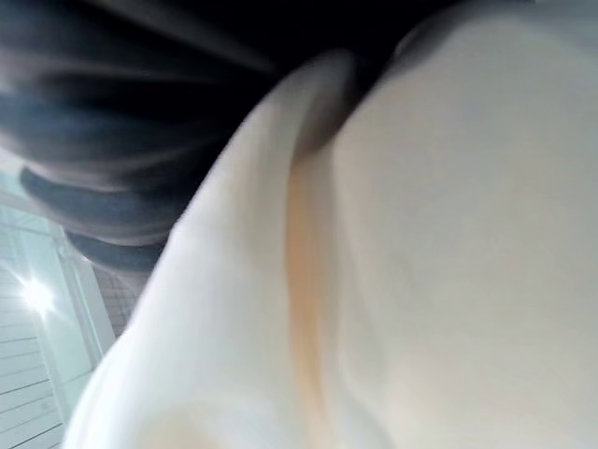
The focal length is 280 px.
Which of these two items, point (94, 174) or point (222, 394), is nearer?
point (222, 394)

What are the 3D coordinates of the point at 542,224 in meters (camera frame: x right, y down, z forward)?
(0.044, -0.002, 0.049)

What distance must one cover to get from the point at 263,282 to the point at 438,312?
0.03 meters

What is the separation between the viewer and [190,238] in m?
0.05

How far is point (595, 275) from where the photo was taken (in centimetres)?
5.9

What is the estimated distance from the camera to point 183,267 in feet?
0.16

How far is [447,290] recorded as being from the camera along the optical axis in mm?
53

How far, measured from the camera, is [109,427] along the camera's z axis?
45mm

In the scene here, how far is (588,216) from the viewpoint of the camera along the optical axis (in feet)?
0.15

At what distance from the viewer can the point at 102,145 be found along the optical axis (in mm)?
64

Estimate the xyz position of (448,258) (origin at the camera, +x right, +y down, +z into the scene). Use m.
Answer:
(0.030, 0.004, 0.054)

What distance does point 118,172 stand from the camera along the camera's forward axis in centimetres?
7.3

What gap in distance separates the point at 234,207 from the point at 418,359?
0.139ft

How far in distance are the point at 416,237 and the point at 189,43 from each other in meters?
0.05

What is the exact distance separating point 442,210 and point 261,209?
1.37 inches

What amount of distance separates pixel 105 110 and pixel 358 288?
6.0 centimetres

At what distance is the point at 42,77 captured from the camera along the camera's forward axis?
0.05 metres

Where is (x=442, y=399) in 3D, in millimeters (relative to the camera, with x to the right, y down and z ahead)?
(26, 28, 48)

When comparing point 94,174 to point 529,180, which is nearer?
point 529,180
